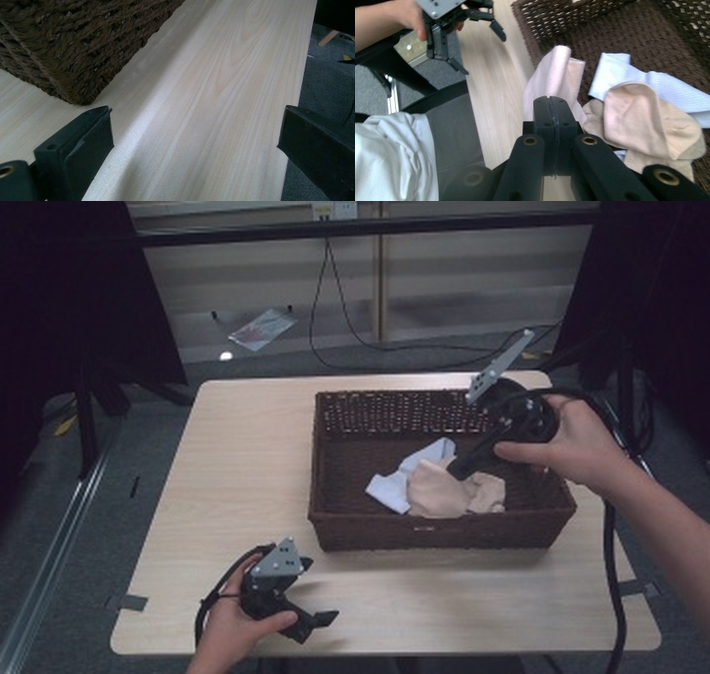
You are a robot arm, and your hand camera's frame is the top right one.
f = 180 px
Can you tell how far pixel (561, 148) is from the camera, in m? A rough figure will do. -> 0.08 m.
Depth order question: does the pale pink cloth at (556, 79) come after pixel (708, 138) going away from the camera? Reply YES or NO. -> NO.
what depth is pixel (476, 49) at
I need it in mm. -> 403 mm.
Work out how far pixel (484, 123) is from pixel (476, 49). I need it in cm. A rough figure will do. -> 17 cm.
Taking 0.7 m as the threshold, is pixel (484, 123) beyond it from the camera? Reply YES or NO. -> NO.
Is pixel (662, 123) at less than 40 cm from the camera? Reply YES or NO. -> YES.
